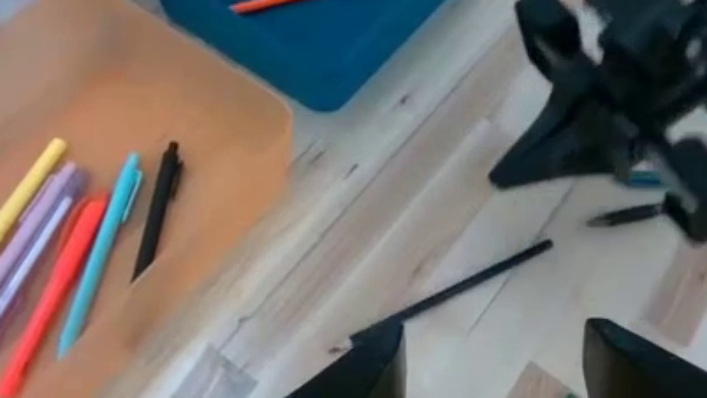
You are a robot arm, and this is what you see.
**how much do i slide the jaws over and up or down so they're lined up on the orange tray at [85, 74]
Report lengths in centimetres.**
Left 26.8 centimeters / up 3.3 centimeters

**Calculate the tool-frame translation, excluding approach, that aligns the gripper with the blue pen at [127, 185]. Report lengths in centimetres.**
Left 22.1 centimeters / down 3.6 centimeters

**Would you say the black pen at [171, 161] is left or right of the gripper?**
Left

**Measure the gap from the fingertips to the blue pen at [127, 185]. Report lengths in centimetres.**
About 35.4 centimeters

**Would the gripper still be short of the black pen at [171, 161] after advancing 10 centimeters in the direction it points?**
Yes

